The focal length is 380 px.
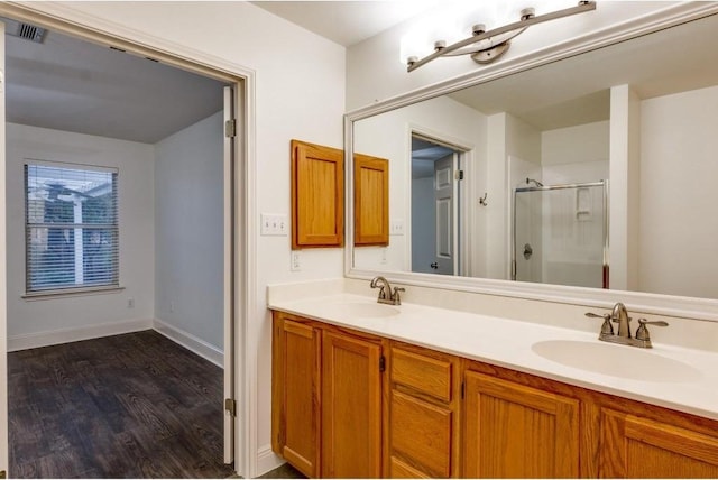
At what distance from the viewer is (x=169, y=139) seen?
4.48m

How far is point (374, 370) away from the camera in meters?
1.52

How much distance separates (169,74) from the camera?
8.84 feet

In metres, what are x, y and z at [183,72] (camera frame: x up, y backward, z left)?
(1.18, -2.65, 1.24)

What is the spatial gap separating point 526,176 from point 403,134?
2.46 ft

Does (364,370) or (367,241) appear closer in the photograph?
(364,370)

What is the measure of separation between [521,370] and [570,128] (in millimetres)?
1063

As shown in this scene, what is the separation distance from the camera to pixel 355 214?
2369 millimetres

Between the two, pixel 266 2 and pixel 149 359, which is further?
pixel 149 359

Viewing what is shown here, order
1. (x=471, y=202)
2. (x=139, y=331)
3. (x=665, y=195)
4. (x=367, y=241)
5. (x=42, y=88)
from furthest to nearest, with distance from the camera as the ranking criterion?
1. (x=139, y=331)
2. (x=42, y=88)
3. (x=367, y=241)
4. (x=471, y=202)
5. (x=665, y=195)

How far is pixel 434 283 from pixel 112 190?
14.6ft

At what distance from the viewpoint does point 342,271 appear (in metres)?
2.38

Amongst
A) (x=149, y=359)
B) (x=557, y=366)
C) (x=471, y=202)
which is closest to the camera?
(x=557, y=366)

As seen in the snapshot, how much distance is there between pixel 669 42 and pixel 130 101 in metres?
3.69

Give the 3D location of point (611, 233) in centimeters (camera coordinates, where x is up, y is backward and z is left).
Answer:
(2, -147, -99)

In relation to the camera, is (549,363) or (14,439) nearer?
(549,363)

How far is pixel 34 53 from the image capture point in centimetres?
238

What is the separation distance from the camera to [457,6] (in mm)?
1771

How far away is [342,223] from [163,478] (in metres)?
1.66

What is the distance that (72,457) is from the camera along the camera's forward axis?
2111 millimetres

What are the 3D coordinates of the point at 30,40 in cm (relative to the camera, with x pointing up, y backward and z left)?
(117, -221, 193)

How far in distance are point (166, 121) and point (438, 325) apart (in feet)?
11.9

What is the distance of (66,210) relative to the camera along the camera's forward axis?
4.38m
